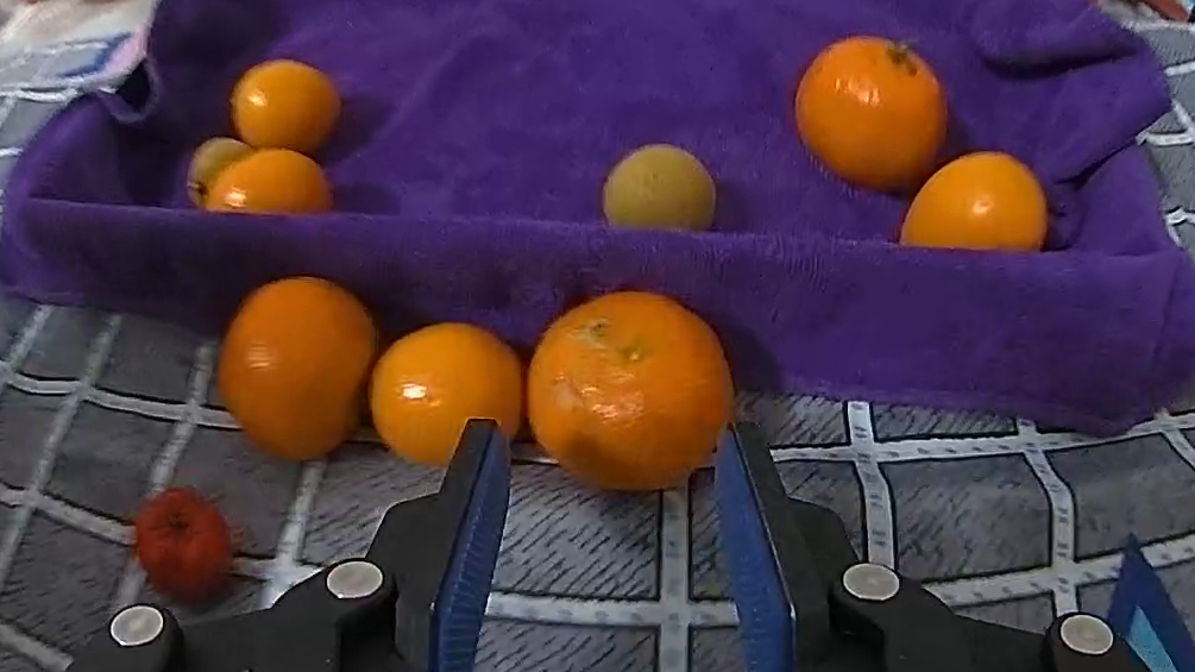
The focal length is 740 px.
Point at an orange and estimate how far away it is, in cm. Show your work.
Position in the image: (628, 383)
Endpoints: (527, 390), (731, 390)
Size in the image = 731 - 527 = 204 px
Real size: about 4.1 cm
Distance from the camera = focal length * real size / size in the image = 740 * 4.1 / 204 = 14.9 cm
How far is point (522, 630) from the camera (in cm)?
13.2
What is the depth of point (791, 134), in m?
0.221
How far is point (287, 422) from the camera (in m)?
0.142
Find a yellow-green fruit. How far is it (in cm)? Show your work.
Position in the image: (660, 184)
Endpoints: (604, 187), (714, 187)
Size in the image = 714 - 604 = 110 px
Real size: about 2.8 cm
Distance from the camera = focal length * real size / size in the image = 740 * 2.8 / 110 = 18.8 cm
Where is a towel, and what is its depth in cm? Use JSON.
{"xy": [502, 45], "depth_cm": 26.3}
